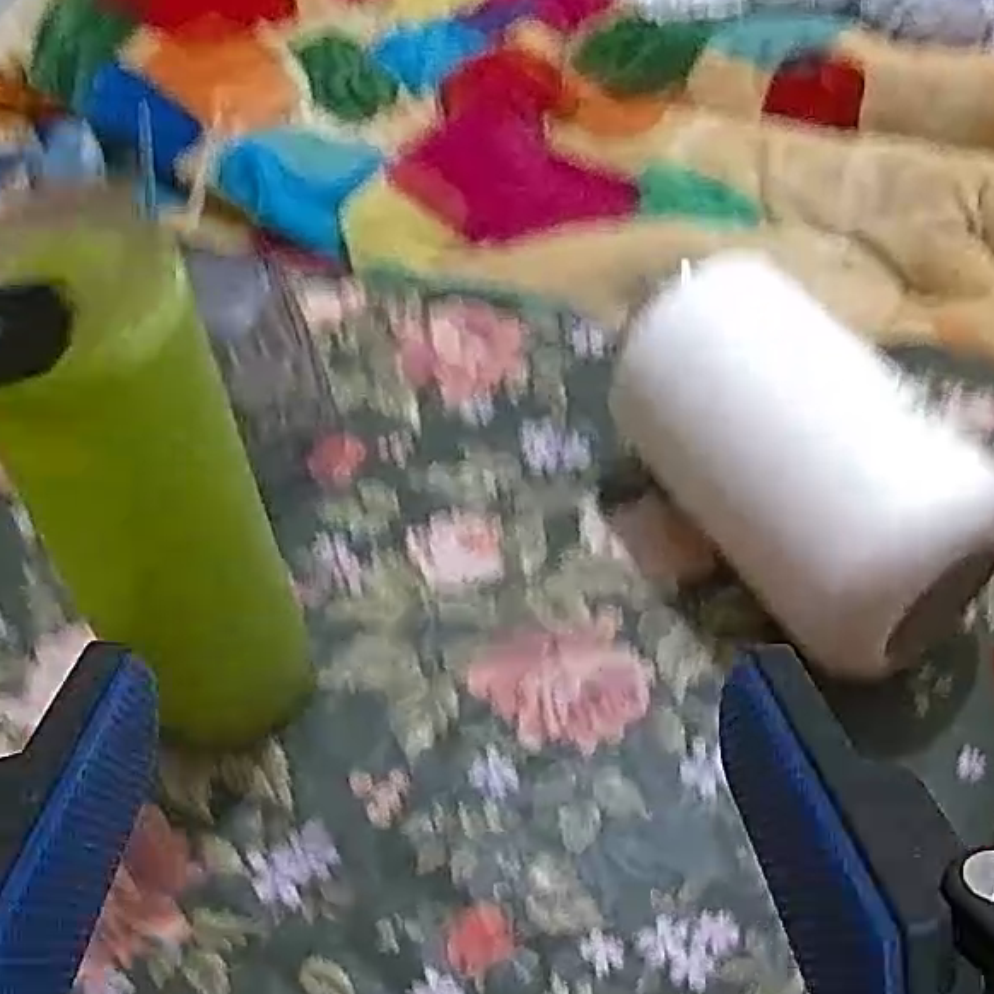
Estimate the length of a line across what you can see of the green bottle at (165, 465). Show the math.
Real size: about 5.8 cm
Opposite edges: (27, 512), (241, 440)
Apparent size = sqrt((241 - 27)^2 + (512 - 440)^2) = 226 px
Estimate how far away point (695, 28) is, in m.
0.848
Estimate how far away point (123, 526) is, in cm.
25.3
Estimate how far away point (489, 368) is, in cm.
45.0
